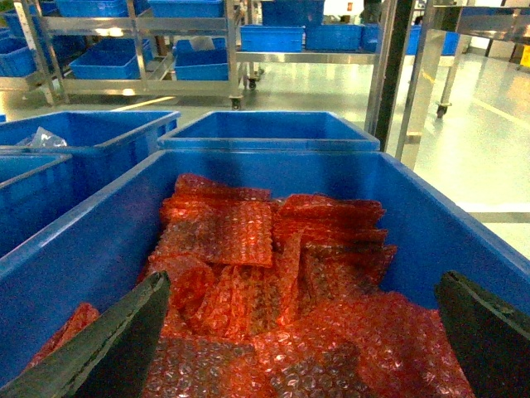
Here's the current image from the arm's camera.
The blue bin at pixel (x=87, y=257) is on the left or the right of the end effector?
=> left
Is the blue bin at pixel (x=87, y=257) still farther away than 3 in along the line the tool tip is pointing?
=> yes
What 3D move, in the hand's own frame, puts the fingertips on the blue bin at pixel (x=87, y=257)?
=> left 6.7 in, then down 4.3 in, then forward 5.7 in
